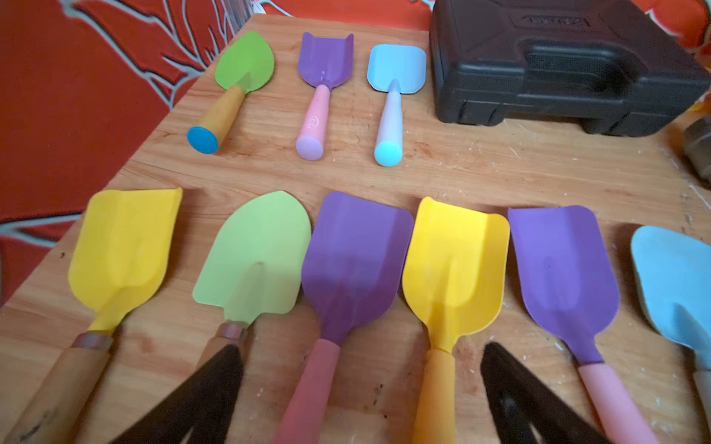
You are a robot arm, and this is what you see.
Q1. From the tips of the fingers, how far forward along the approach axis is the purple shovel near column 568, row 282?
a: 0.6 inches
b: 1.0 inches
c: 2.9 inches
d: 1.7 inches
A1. c

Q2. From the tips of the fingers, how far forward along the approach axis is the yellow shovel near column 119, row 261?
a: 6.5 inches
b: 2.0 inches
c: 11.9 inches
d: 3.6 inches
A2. d

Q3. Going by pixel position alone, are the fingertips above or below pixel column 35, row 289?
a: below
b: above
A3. a

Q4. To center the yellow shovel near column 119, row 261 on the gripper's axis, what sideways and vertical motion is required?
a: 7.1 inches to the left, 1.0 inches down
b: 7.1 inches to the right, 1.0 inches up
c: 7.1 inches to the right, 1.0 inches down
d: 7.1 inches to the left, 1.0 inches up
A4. a

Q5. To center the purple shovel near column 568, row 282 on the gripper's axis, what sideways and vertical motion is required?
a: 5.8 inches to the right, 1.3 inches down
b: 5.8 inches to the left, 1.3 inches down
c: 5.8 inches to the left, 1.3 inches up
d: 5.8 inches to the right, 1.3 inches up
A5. a

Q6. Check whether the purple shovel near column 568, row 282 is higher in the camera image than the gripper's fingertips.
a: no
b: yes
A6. b

